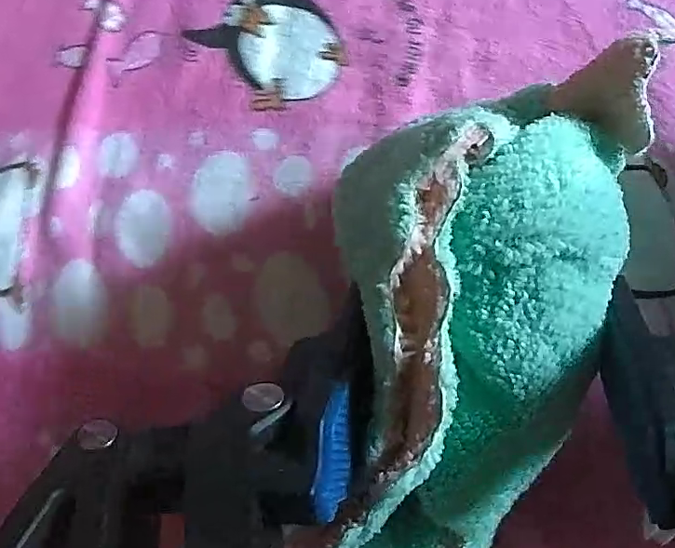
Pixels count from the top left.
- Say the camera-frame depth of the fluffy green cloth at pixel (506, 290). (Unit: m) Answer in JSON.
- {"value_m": 0.095}
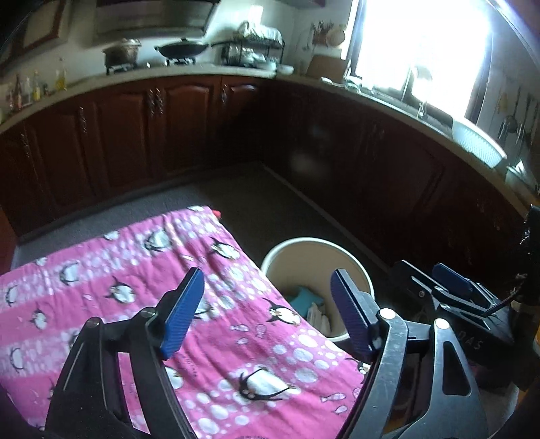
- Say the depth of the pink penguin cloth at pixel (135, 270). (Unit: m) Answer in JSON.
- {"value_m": 0.275}
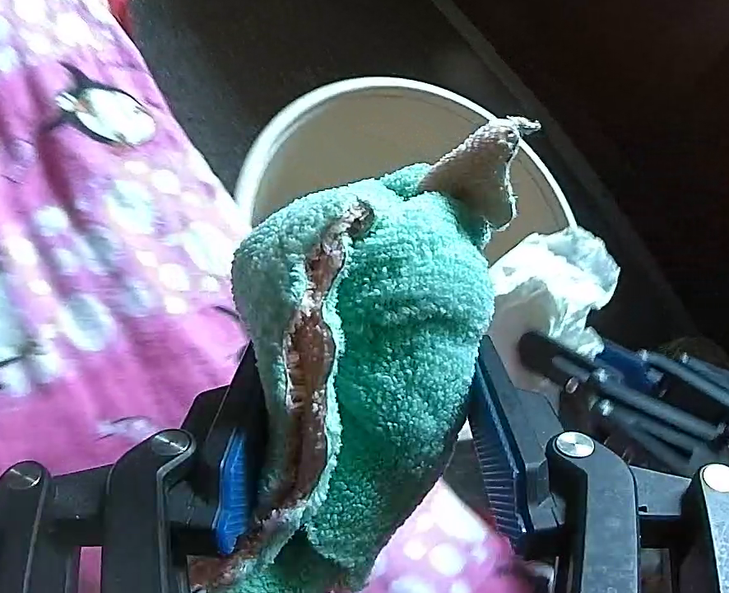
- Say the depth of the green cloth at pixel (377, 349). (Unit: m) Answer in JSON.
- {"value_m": 0.094}
